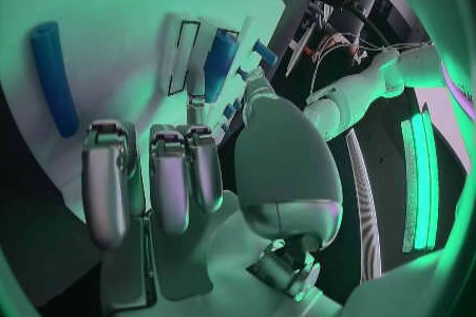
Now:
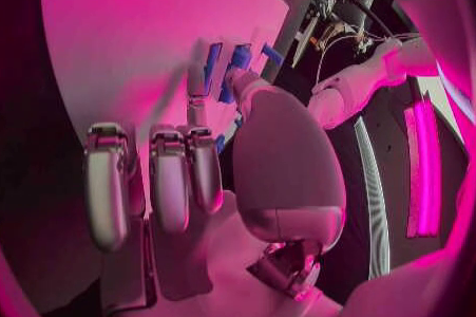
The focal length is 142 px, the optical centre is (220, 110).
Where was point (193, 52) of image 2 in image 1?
[163, 29]
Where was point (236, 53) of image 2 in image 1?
[219, 38]
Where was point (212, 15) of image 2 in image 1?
out of view
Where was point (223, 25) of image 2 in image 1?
[204, 2]
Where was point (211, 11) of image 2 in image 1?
out of view
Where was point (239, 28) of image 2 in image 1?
[226, 11]
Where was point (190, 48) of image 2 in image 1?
[158, 22]
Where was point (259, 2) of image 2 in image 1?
out of view
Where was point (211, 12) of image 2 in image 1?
out of view
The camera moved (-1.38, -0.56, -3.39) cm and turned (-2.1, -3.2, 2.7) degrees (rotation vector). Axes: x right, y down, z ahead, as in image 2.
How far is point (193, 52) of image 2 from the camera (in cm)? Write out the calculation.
In image 1: (163, 29)
Lens distortion: too large to triangulate
Depth ≈ 12.6 cm
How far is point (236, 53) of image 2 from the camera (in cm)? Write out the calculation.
In image 1: (219, 38)
Lens distortion: too large to triangulate
Depth ≈ 14.7 cm
